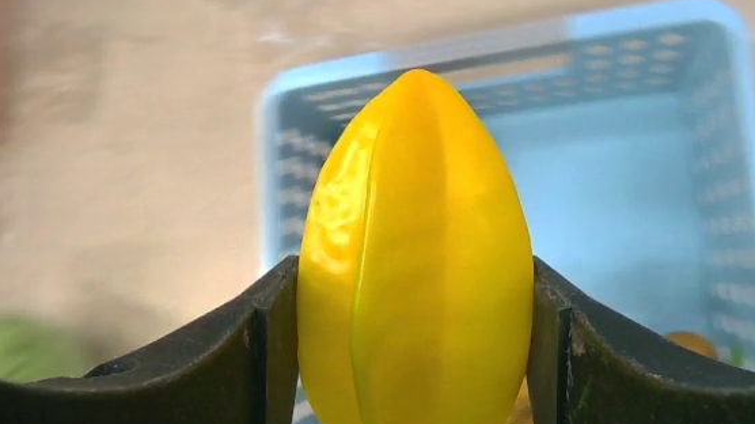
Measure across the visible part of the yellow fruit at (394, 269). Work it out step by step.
True size ≈ 5.6 cm
Edges: (299, 269), (532, 269)
Size in the image = 532 - 299 = 233 px
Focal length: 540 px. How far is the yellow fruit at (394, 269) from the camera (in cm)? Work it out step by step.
Depth = focal length · true size / size in the image = 540 · 5.6 / 233 = 13.0 cm
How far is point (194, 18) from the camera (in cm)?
37.8
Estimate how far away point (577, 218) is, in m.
0.29
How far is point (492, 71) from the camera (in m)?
0.31
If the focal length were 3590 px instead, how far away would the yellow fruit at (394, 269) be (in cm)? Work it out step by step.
Depth = focal length · true size / size in the image = 3590 · 5.6 / 233 = 86.3 cm
